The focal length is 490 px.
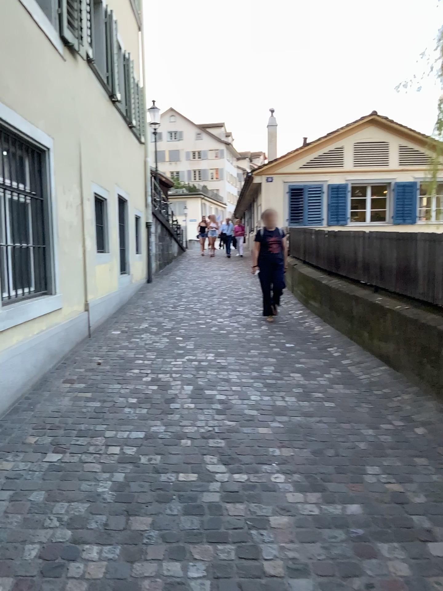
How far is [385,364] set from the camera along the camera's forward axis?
4.72m

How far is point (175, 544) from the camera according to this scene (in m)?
2.13

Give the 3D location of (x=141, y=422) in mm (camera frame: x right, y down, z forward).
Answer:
(-545, 911, 3357)

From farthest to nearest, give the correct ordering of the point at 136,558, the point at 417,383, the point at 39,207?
1. the point at 39,207
2. the point at 417,383
3. the point at 136,558

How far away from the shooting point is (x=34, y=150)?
4488 mm

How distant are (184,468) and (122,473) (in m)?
0.34

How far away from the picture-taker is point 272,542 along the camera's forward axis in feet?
7.12

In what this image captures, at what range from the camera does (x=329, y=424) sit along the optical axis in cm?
344

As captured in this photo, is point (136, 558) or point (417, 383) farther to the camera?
point (417, 383)

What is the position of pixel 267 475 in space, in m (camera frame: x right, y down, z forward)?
(0.26, 1.03, 2.72)

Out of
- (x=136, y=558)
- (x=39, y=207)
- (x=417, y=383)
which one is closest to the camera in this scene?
(x=136, y=558)

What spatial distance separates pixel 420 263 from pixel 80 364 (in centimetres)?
319

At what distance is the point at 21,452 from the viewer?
2.88 meters

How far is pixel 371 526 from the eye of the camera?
2295 millimetres

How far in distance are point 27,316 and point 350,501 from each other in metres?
2.90

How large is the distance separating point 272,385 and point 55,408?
1.78m

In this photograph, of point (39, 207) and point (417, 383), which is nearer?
point (417, 383)

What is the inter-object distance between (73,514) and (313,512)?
1.14 metres

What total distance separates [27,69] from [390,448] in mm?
4156

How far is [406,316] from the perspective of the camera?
4.28 metres

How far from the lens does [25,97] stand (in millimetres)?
4180

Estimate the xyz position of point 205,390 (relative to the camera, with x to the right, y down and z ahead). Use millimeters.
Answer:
(-125, 833, 4051)
